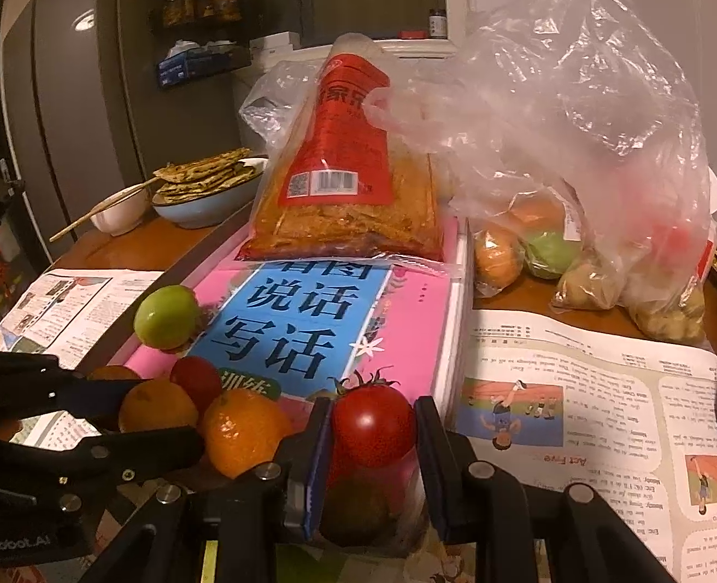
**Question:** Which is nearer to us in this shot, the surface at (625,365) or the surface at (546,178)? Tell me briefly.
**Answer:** It's the surface at (625,365).

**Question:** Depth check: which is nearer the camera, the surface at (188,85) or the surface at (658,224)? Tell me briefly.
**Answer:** Pretty sure it's the surface at (658,224).

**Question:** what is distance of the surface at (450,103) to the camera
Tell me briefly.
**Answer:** It's roughly 22.0 cm from the lens.

